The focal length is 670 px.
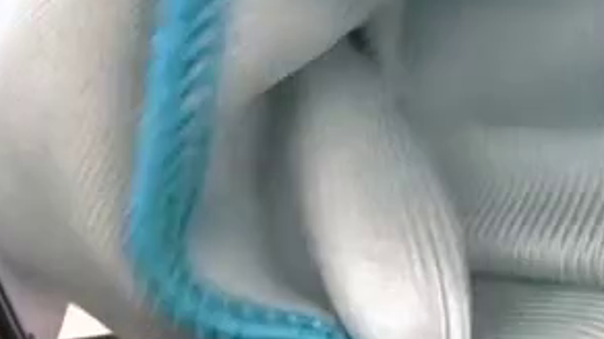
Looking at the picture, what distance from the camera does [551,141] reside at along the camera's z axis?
8.7 centimetres

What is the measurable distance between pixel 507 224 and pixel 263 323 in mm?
34

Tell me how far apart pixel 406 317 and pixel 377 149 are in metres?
0.02

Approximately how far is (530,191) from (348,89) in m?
0.03

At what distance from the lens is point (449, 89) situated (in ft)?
0.29

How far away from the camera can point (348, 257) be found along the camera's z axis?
3.20 inches

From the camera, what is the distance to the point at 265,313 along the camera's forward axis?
3.17 inches

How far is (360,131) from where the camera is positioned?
86 millimetres

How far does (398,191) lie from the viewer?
8.4cm

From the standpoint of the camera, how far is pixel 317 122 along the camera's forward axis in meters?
0.09

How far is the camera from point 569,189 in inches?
3.32

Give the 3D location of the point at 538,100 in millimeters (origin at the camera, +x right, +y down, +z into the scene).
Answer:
(31, -9, 87)

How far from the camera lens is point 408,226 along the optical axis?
0.08 meters

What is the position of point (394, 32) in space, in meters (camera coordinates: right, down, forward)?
(0.012, -0.018, 0.088)

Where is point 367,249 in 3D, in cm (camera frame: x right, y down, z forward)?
(0.8, 1.0, 8.1)

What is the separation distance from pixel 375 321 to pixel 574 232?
28 mm
